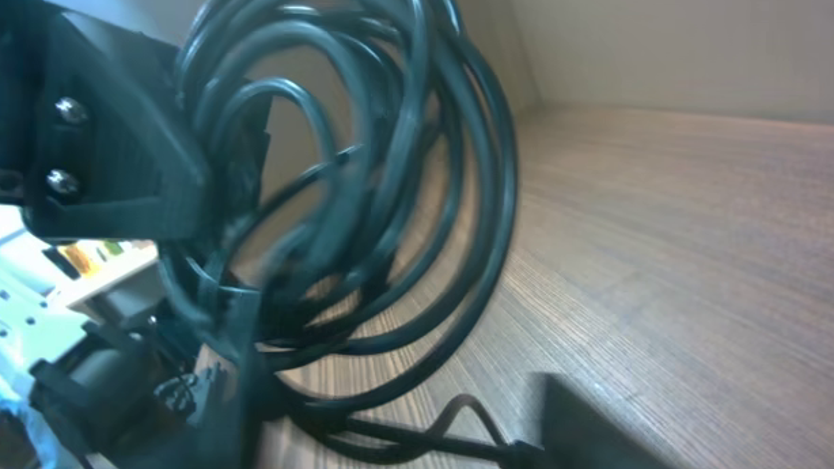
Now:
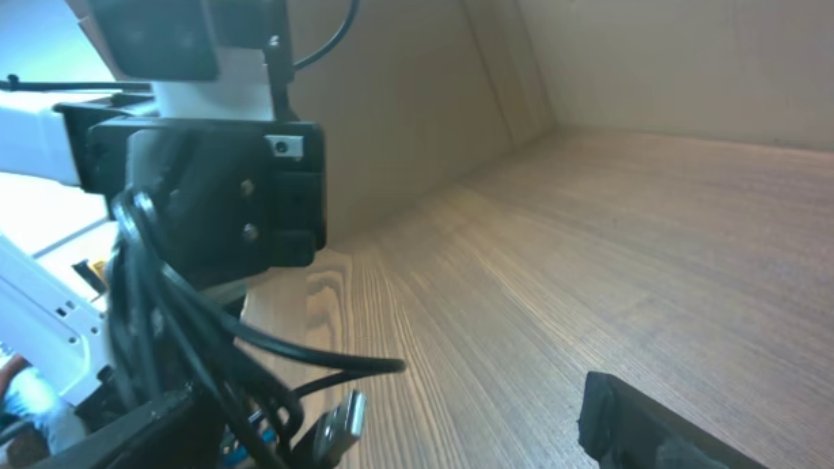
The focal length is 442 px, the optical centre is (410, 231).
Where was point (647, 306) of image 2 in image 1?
[633, 281]
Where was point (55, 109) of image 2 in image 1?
moved
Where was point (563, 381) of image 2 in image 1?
[547, 359]
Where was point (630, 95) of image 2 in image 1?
[616, 69]
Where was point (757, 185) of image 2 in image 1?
[744, 158]
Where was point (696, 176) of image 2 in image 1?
[682, 149]
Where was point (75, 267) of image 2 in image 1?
[45, 252]
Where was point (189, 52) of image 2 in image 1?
moved
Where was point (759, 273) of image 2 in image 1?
[748, 246]
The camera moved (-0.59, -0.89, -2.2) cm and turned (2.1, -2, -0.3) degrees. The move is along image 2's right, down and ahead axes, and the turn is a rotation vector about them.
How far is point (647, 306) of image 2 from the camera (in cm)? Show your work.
In image 1: (633, 281)
Lens distortion: small
Without the rotation = (633, 281) rotated by (-2.1, 2, 0.3) degrees = (654, 300)
Shift in x = 654 − 647 = 7 px, too small to triangulate
Estimated depth ≈ 40.7 cm
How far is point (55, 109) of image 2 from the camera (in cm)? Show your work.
In image 1: it moved, so can't triangulate
Estimated depth ≈ 25.5 cm
